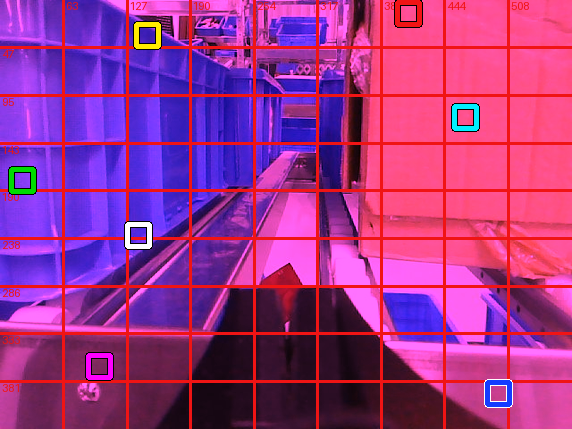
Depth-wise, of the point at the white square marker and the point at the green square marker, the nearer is the point at the green square marker.
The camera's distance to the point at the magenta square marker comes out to 18.9 cm.
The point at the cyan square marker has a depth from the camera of 29.2 cm.
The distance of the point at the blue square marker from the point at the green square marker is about 24.1 cm.
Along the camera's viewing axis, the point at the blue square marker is 18.5 cm out.
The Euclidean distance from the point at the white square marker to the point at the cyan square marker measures 24.2 cm.
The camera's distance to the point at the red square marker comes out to 28.3 cm.
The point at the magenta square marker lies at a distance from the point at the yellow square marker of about 22.4 cm.
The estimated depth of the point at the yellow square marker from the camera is 31.2 cm.
